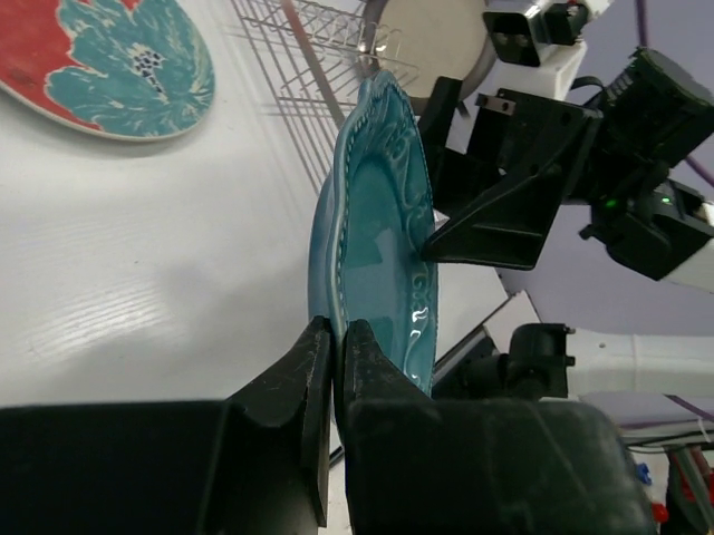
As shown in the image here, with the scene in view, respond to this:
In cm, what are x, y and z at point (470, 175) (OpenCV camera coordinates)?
(8.2, -7.3, 32.4)

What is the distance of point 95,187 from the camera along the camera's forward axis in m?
0.347

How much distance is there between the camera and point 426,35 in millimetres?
617

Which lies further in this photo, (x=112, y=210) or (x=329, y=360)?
(x=112, y=210)

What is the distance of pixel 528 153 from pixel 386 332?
139 mm

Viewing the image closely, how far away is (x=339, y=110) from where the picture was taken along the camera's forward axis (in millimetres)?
447

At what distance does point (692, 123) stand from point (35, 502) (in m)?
0.370

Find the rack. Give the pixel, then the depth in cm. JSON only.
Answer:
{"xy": [301, 44], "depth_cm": 44.4}

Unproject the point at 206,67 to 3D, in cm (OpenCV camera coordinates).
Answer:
(-15.6, -21.1, 44.1)

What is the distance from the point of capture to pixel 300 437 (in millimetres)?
76

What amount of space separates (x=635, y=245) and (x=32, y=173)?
0.459 metres

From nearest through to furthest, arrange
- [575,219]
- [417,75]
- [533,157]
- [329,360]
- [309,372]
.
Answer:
[309,372] < [329,360] < [533,157] < [417,75] < [575,219]

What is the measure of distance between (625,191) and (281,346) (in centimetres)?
31.8

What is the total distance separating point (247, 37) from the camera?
1.754 feet

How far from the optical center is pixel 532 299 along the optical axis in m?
0.828

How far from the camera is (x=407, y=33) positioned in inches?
24.90

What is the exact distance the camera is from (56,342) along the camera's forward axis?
29.4 cm

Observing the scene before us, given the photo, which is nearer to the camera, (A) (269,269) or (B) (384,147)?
(B) (384,147)
